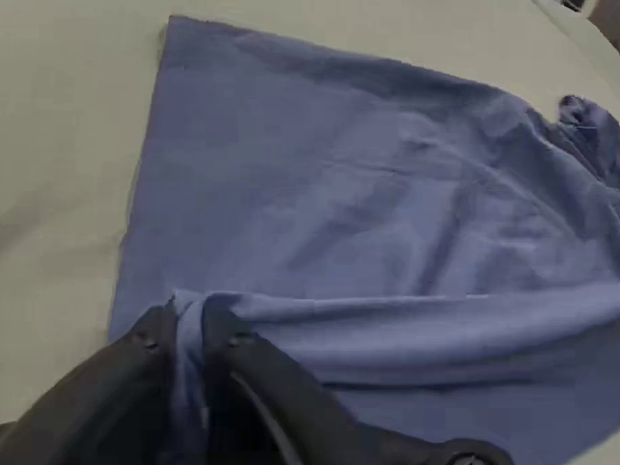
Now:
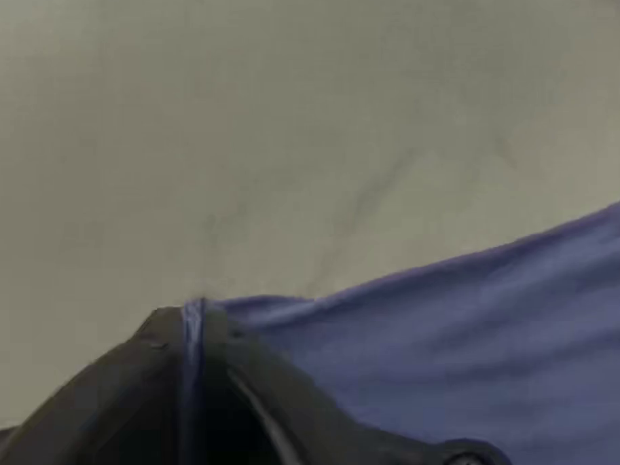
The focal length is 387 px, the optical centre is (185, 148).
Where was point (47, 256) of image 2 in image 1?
[107, 52]
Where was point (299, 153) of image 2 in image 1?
[290, 42]
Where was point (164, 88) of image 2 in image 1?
out of view
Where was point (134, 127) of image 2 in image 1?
[182, 2]
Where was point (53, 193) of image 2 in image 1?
[117, 23]
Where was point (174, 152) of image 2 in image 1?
[207, 20]
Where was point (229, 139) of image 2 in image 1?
[245, 23]
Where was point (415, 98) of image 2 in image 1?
[382, 42]
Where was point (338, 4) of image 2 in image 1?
out of view
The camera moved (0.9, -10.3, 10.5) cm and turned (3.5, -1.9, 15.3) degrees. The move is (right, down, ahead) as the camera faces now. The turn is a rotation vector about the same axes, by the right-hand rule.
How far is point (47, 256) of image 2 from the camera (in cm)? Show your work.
Match in image 1: (107, 52)
Lens distortion: too large to triangulate
Estimated depth ≈ 20.6 cm
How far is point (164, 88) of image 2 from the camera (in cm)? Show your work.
Match in image 1: out of view, so can't triangulate
Estimated depth ≈ 29.7 cm
